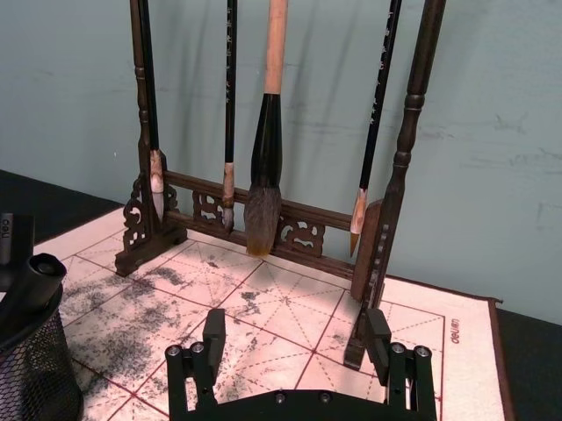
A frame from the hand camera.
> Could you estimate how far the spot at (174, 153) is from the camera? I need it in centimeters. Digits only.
46.8
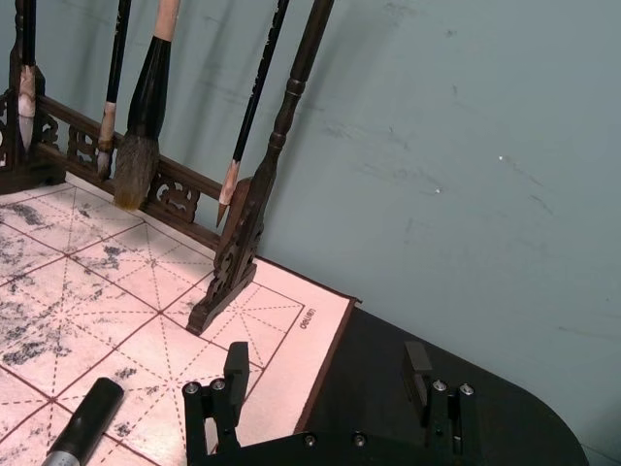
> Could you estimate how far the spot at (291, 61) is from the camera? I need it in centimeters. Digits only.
36.9
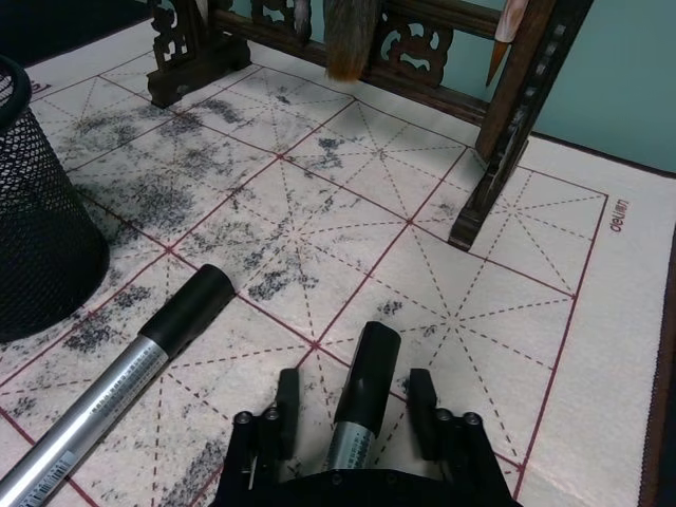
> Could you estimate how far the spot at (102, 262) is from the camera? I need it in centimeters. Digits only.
21.5
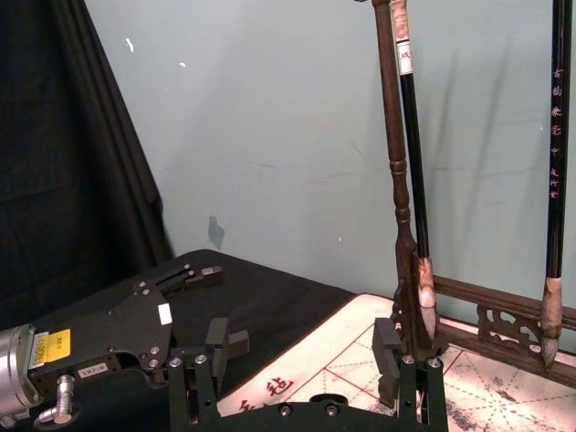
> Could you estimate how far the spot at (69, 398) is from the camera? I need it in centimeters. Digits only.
23.2
